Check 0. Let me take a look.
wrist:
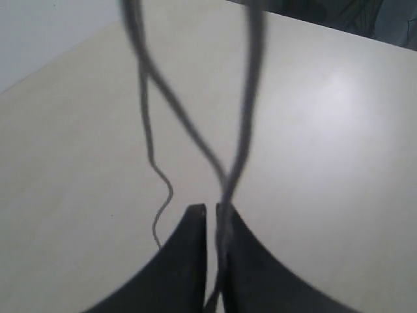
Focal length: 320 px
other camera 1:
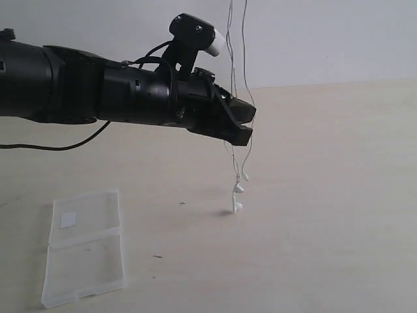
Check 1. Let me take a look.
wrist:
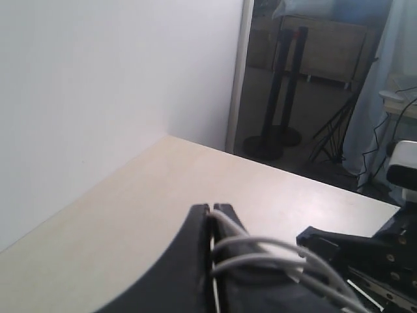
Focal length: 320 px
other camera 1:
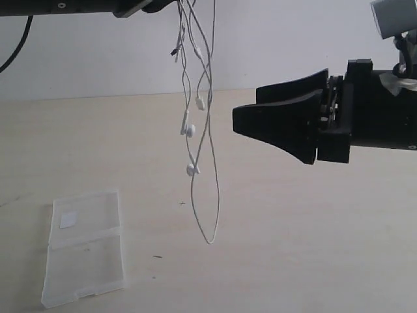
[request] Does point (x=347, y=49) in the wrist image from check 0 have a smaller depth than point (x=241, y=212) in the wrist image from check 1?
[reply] yep
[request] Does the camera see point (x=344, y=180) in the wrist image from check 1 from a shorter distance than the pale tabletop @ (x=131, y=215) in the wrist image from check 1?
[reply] nope
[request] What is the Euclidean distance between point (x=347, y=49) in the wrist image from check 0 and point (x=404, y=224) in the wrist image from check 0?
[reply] 37.1 centimeters
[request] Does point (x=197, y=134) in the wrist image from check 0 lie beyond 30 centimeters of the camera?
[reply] yep
